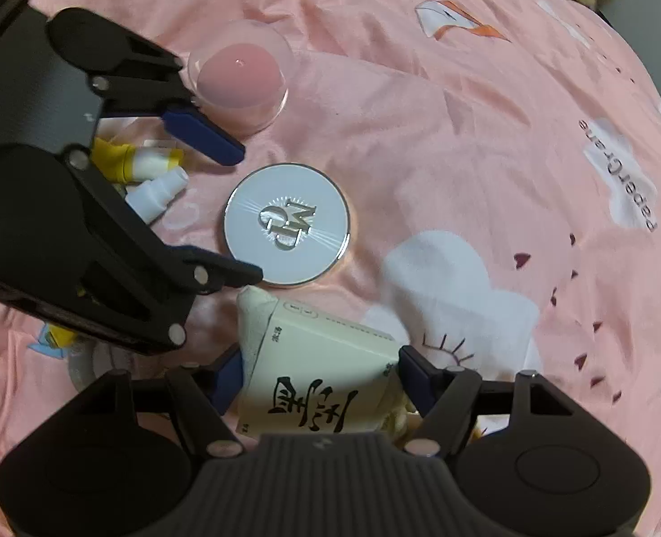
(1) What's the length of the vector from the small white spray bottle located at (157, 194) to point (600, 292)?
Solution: 15.7 in
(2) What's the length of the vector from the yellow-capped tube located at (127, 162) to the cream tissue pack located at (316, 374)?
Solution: 6.3 in
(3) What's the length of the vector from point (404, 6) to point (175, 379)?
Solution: 14.1 in
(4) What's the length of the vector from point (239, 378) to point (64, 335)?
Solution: 5.4 in
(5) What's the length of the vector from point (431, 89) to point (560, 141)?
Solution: 7.7 in
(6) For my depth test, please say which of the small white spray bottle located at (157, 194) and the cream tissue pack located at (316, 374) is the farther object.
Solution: the small white spray bottle
